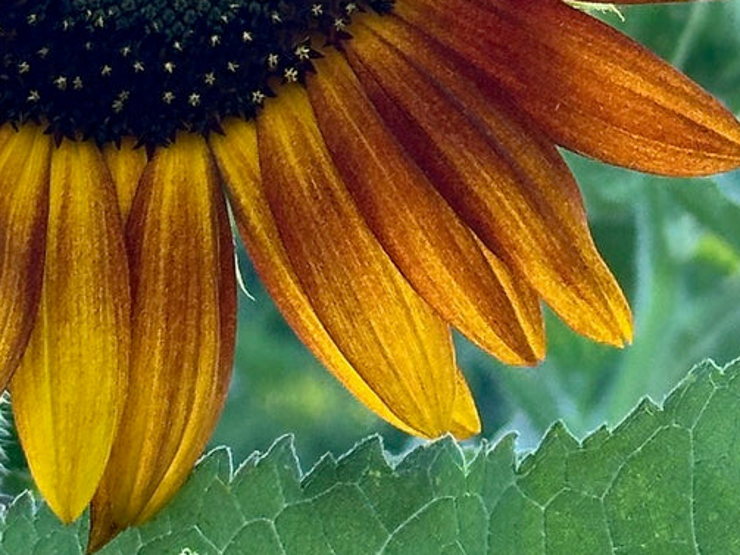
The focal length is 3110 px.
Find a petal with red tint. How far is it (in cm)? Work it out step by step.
Position in the image: (171, 334)
Endpoints: (141, 520), (199, 139)
Span in pixels = √((199 - 141)² + (520 - 139)²) = 385 px
Physical span ≈ 4.2 cm
Distance from the camera = focal length · physical span / span in pixels = 3110 · 4.2 / 385 = 33.9 cm
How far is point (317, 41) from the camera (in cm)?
37.2
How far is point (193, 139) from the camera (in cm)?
36.3
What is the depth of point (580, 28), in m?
0.35
